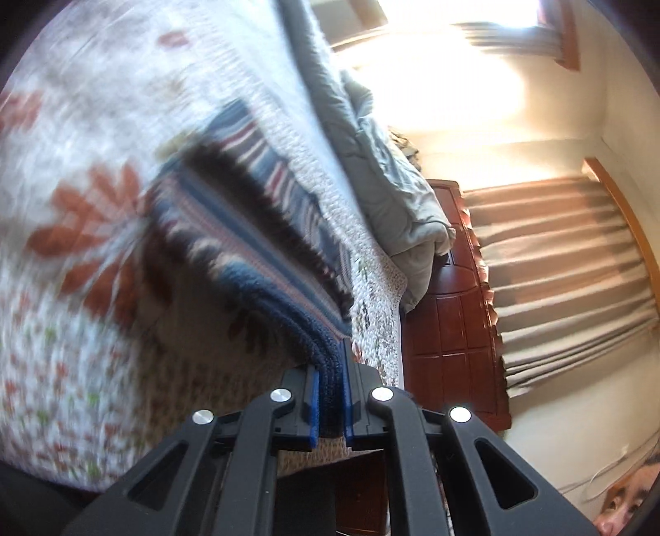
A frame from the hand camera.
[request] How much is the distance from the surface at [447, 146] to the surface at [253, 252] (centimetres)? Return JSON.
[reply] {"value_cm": 242.4}
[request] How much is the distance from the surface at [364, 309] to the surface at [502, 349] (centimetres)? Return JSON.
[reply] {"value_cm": 94.1}
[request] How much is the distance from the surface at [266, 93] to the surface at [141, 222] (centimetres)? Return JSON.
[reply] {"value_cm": 53.8}
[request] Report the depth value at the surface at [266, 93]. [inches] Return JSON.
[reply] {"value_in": 20.1}
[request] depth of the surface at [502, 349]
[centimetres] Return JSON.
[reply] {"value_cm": 110.8}
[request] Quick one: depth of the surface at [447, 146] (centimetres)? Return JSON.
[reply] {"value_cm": 199.8}
